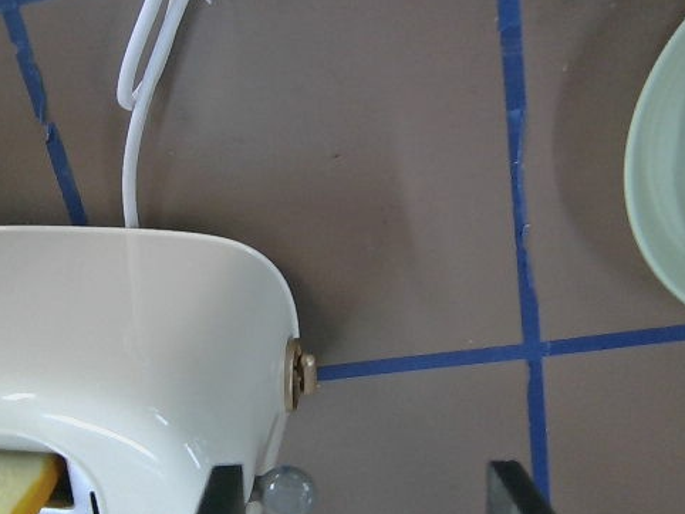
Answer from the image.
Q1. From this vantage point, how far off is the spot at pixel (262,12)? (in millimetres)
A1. 320 millimetres

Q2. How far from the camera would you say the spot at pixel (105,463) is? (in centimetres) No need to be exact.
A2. 23 centimetres

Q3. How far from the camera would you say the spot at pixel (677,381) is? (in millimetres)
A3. 380 millimetres

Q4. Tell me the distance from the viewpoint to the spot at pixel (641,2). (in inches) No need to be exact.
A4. 12 inches

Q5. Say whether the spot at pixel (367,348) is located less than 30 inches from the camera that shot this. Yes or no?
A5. yes

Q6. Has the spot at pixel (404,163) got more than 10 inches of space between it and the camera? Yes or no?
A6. yes

